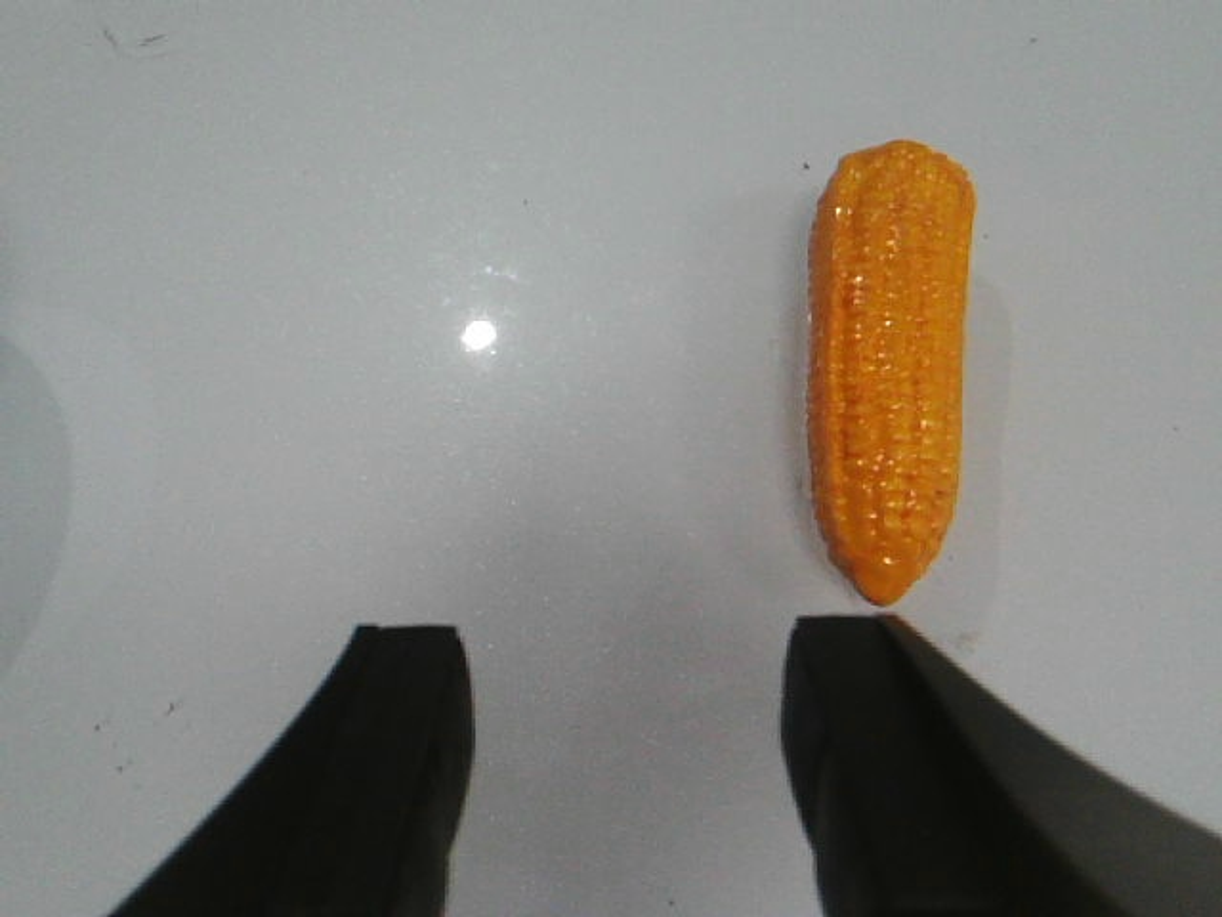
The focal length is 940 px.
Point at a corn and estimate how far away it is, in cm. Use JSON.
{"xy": [898, 205], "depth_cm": 27.1}
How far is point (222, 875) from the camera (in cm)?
7.2
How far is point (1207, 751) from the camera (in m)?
0.245
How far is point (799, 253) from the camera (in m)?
0.320
